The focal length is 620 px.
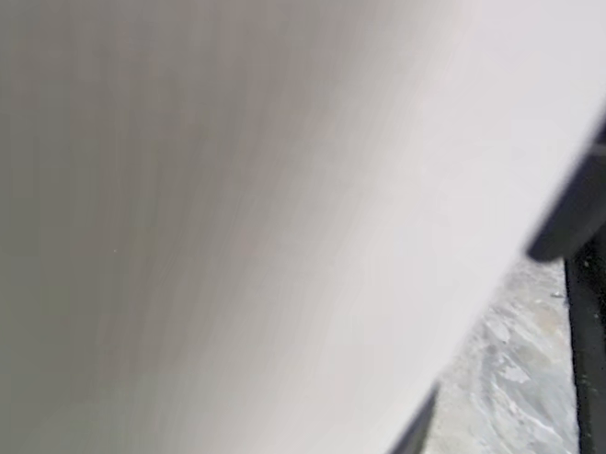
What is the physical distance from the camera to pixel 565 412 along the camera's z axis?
0.251 m

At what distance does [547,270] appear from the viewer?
0.304 meters

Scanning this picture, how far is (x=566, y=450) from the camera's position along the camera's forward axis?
24.0 cm

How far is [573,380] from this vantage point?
26.7 cm
